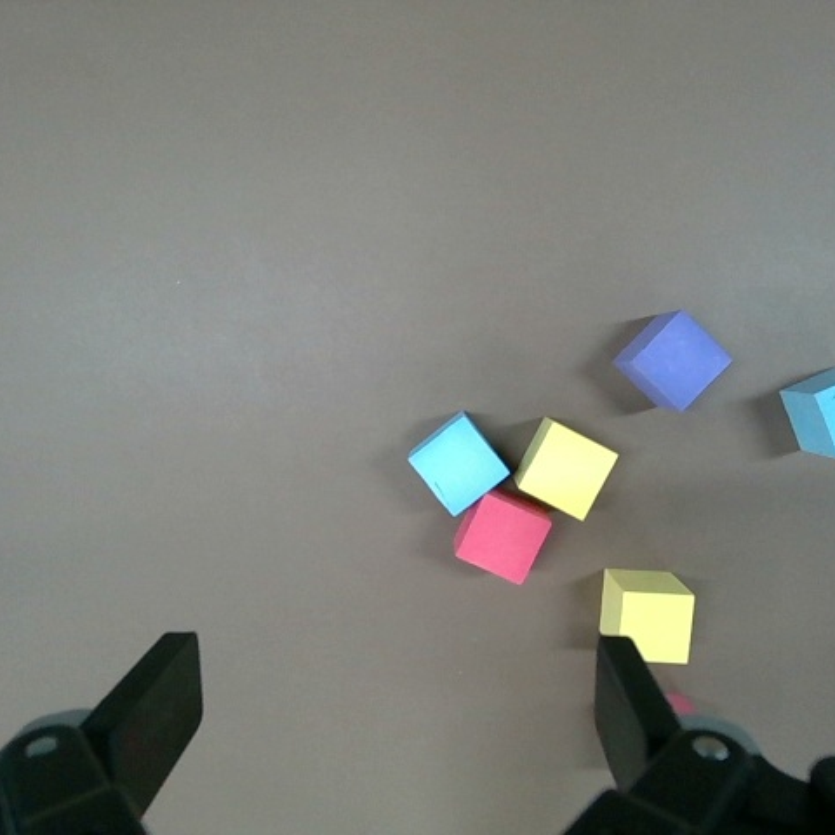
The off-center distance of the yellow block located at (564, 468) from the gripper centerline is 11.1 centimeters to the right.
The off-center distance of the red block located at (501, 531) from the gripper centerline is 6.1 centimeters to the right.
The off-center distance of the purple block located at (672, 360) from the gripper centerline is 19.8 centimeters to the right.
The off-center distance of the blue block located at (456, 460) from the gripper centerline is 2.3 centimeters to the right.
For the fingertips to be even with the blue block located at (456, 460), the arm must advance 39.2 centimeters.
The remaining forward travel before the fingers are even with the red block located at (501, 531) is 39.2 centimeters.
The TCP, moving up or down in the tool frame to center on the purple block located at (672, 360), needs to go 8.0 centimeters up.
